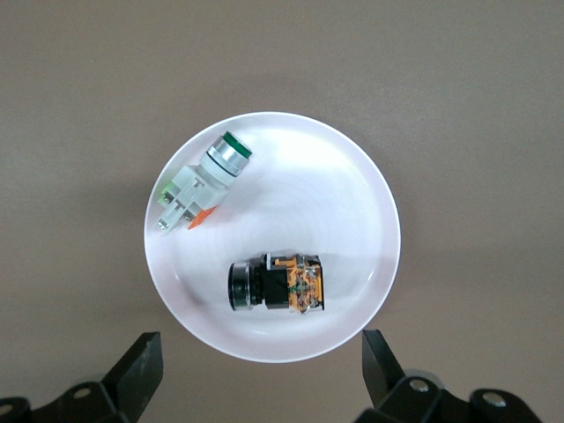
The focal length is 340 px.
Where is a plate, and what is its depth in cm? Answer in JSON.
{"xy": [310, 194], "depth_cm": 25.3}
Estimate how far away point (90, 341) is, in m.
0.287
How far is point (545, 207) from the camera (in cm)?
24.7
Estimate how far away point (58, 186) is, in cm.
26.7
